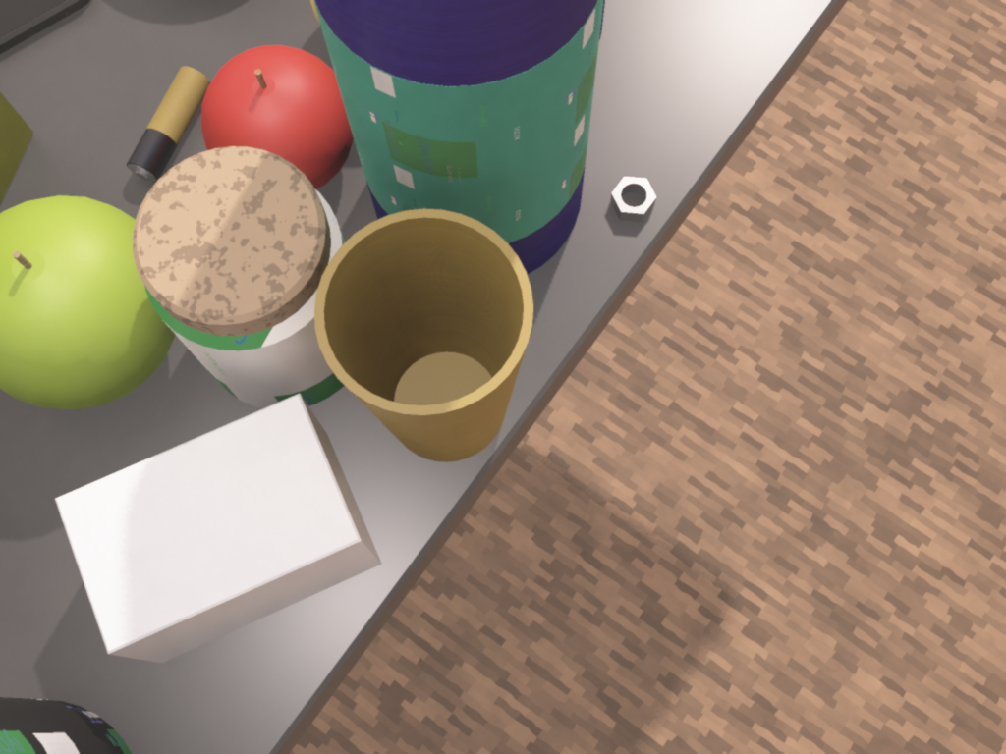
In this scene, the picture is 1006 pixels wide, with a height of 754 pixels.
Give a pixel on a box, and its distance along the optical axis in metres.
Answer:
(216, 533), 0.384 metres

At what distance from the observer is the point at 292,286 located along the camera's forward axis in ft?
1.194

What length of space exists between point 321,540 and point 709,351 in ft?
3.137

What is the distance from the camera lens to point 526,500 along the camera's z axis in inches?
48.98

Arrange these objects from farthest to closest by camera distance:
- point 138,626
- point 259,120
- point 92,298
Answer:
point 259,120 → point 92,298 → point 138,626

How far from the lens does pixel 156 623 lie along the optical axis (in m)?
0.375

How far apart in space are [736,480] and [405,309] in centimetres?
89.0

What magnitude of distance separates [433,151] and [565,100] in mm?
44

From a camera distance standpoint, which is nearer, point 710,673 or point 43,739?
point 43,739

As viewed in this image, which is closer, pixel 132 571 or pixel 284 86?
pixel 132 571

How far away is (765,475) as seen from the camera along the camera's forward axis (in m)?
1.247

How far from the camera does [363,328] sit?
0.397 meters

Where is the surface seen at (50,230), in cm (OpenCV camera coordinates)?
(-15.9, -5.2, 40.4)

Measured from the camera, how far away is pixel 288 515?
0.385 m

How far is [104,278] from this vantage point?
15.85 inches

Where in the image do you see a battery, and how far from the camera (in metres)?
(168,124), 0.481 metres

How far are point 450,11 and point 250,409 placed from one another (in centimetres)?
21.8

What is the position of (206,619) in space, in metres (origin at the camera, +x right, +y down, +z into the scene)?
(-0.101, 0.083, 0.392)

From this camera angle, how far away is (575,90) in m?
0.359
